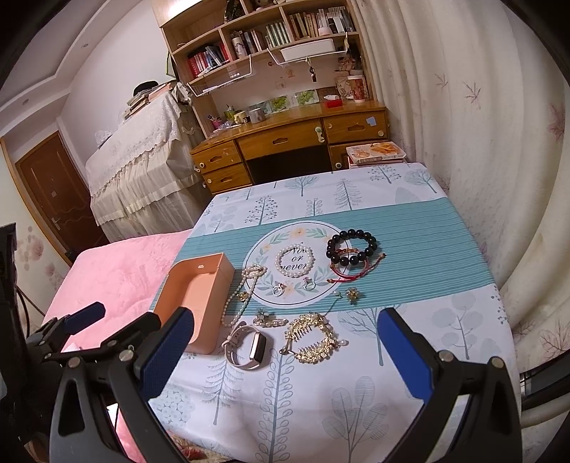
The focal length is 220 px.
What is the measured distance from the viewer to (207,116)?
4.372 ft

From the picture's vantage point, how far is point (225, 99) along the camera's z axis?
137.1 centimetres

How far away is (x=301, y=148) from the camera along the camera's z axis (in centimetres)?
109.0

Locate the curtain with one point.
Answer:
(463, 124)

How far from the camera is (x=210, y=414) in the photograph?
8.39 inches

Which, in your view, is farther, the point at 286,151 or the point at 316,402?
the point at 286,151

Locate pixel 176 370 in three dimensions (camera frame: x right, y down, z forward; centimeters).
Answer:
(-17.5, 20.0, 27.3)

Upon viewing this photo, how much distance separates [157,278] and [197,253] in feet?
1.074

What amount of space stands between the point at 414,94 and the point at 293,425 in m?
0.900

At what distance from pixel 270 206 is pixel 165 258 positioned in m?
0.499

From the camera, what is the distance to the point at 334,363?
0.232m

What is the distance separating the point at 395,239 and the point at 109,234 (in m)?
2.657

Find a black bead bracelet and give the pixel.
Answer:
(352, 247)

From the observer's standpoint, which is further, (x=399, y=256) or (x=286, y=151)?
(x=286, y=151)

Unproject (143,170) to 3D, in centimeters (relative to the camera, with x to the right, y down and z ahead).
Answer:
(-103.5, -54.6, 127.2)

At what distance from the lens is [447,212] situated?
341mm

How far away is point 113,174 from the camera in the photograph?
143.2 centimetres

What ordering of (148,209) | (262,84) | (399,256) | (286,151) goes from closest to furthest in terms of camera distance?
(399,256), (286,151), (262,84), (148,209)

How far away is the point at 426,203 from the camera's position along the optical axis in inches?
14.85

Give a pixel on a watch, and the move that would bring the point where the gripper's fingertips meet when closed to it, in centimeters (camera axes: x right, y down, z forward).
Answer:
(250,348), offset (-5.1, 10.7, 14.9)

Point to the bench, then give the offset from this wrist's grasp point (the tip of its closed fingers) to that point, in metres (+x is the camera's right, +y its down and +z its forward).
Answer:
[409,249], offset (0.201, -0.030, 0.188)
